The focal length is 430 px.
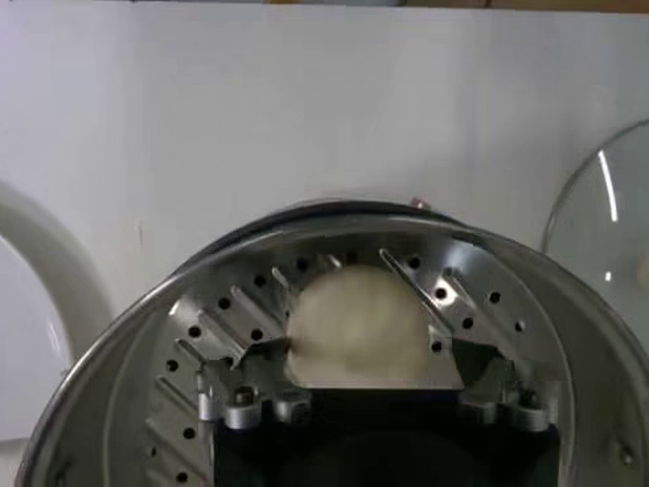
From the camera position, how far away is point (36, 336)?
365 mm

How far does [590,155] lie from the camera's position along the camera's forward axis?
38.9 cm

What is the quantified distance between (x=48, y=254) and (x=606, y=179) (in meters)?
0.498

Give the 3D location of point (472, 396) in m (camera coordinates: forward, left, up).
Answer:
(0.151, -0.053, -0.054)

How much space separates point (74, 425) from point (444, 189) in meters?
0.314

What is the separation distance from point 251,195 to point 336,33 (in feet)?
0.499

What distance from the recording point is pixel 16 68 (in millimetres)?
348

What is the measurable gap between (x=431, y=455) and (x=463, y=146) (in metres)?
0.308

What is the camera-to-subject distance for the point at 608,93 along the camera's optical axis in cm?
38.1

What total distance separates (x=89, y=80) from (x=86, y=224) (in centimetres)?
11.5

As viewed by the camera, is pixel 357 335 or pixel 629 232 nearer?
pixel 357 335

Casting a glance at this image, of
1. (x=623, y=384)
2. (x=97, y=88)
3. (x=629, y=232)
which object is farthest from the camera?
(x=629, y=232)

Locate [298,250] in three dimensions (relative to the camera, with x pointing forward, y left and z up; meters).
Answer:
(0.256, 0.015, -0.004)

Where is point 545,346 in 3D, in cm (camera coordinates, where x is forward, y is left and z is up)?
(26.5, -14.0, -6.5)

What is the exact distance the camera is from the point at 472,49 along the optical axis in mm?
369

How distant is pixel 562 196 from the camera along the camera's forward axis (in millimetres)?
390

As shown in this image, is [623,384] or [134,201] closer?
[623,384]

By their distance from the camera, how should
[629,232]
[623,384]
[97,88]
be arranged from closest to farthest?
[623,384], [97,88], [629,232]

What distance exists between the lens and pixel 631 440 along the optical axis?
21.6 cm

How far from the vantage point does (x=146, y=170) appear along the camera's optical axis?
0.364 metres

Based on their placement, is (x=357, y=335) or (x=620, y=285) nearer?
(x=357, y=335)

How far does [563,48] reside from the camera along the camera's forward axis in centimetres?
37.3

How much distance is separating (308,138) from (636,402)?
29.0 cm
